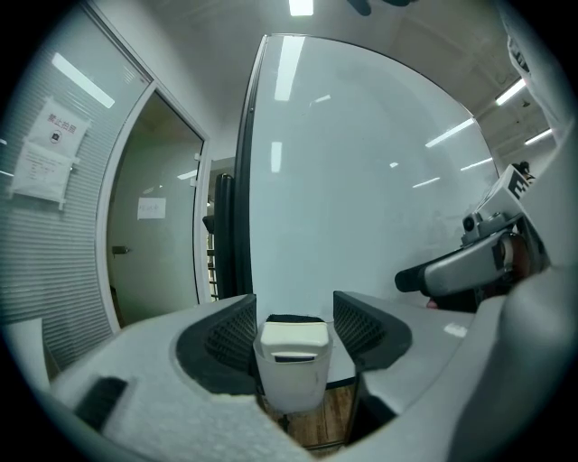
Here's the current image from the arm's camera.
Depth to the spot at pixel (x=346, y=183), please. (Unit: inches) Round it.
7 in.
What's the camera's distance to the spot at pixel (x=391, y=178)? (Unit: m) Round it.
0.17 m.
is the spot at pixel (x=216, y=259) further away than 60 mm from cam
Yes.
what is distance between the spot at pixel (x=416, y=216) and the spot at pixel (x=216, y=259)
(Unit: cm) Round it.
29 cm.
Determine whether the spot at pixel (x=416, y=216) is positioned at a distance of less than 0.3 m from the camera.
Yes.
